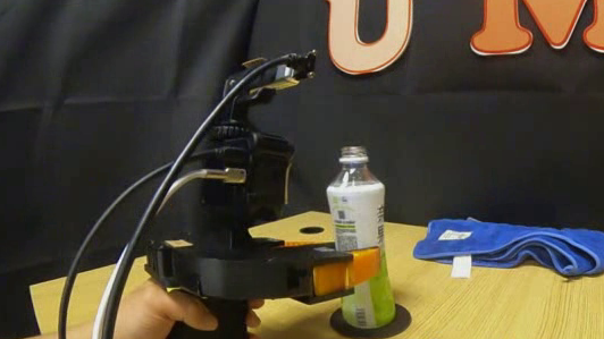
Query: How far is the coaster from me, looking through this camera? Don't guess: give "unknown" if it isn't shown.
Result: 38.4 cm
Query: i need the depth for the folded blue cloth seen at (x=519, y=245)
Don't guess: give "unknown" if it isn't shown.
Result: 46.5 cm
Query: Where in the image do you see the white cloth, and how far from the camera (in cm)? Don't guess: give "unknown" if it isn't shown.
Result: unknown
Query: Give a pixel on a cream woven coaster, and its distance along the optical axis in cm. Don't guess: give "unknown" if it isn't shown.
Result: unknown
